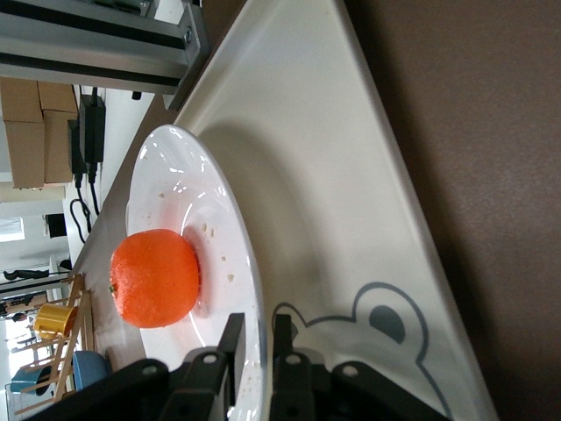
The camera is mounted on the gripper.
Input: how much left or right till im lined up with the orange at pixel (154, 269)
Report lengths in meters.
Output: 0.080 left
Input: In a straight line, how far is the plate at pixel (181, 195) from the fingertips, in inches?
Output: 5.1
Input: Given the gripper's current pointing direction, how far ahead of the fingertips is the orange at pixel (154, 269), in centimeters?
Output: 8.0
